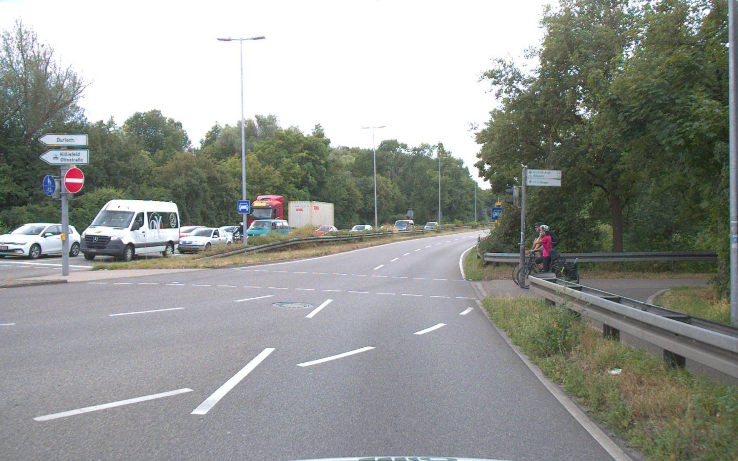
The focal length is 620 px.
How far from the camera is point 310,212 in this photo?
5966cm

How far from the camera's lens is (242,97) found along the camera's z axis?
98.1ft

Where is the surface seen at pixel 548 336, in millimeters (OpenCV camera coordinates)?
(2207, 1329, 7882)

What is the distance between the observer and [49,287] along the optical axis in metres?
15.7

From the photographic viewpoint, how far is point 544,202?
76.1 feet

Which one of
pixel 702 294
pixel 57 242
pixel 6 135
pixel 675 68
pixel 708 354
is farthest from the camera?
pixel 6 135

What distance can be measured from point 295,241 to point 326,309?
78.7 ft

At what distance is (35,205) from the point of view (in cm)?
4661

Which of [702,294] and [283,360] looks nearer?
[283,360]

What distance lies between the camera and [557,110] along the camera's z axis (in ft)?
83.2

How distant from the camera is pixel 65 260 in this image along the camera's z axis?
2650 cm

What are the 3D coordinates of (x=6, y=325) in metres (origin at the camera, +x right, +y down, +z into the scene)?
(-5.55, 1.42, 9.34)

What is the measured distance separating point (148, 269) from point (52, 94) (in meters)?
38.3

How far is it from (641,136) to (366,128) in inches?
1806

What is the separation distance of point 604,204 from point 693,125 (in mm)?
11999

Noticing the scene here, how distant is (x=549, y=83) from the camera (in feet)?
70.8

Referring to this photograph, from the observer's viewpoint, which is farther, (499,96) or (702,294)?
(499,96)

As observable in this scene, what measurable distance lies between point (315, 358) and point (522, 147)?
56.2 feet

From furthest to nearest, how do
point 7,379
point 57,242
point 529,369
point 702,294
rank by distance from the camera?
point 57,242, point 702,294, point 529,369, point 7,379

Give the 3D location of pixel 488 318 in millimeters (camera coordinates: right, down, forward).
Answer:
(2158, 1671, 11825)

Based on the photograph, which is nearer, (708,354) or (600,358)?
(708,354)

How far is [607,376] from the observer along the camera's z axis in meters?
5.62

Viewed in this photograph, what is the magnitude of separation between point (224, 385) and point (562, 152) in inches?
714
